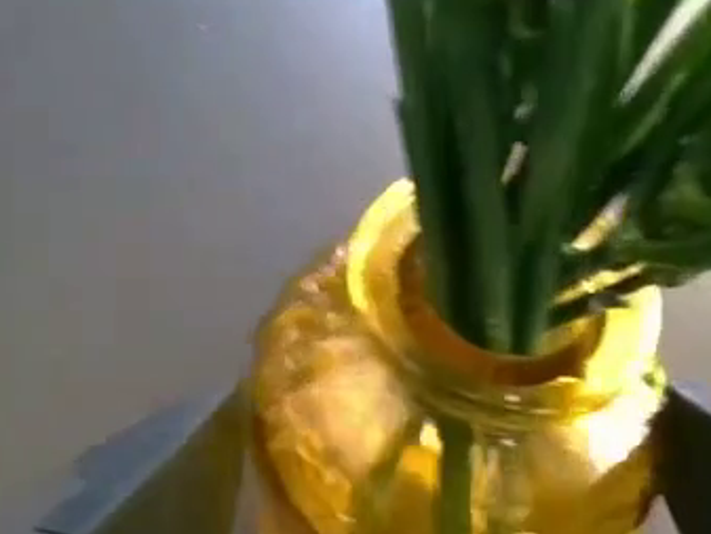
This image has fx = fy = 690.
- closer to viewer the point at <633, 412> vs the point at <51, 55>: The point at <633, 412>.
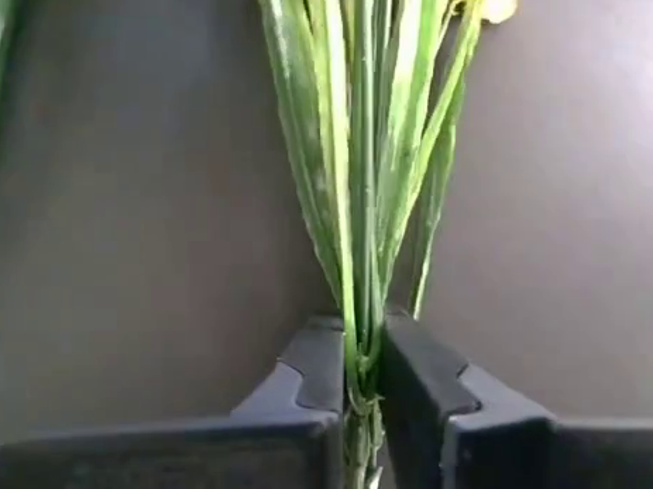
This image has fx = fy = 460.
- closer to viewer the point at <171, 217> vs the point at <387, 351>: The point at <387, 351>.
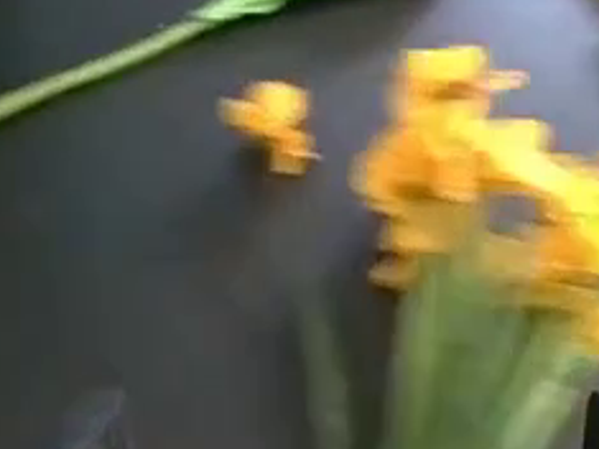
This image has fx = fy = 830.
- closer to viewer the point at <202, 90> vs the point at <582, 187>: The point at <582, 187>.
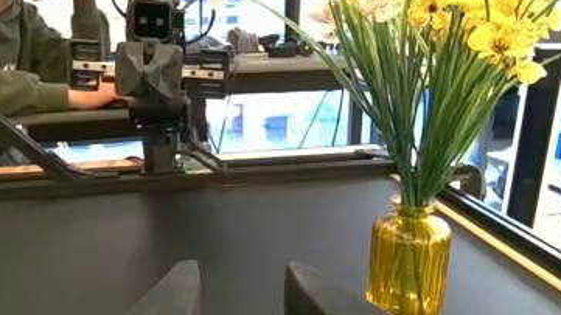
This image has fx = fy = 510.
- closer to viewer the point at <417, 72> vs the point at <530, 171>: The point at <417, 72>.
